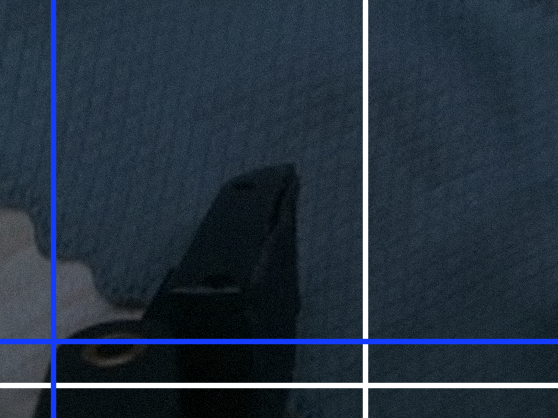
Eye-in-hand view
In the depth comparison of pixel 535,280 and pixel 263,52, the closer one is pixel 535,280.
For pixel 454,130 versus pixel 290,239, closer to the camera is pixel 290,239.
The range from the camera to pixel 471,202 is 4 inches.
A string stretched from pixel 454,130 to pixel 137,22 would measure 2 inches.
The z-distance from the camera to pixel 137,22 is 5 inches.
